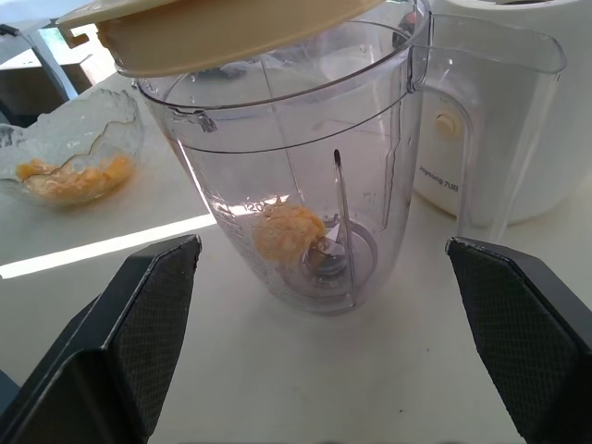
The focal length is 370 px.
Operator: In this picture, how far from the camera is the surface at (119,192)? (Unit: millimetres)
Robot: Close to 408 mm.
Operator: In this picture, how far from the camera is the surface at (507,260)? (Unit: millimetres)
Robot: Close to 76 mm.
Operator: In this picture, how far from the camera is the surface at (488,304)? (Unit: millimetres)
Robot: Close to 80 mm.
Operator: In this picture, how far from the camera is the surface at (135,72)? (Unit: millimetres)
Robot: Close to 109 mm.
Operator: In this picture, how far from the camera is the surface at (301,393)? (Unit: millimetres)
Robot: Close to 221 mm.
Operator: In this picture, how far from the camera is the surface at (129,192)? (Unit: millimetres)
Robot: Close to 405 mm.
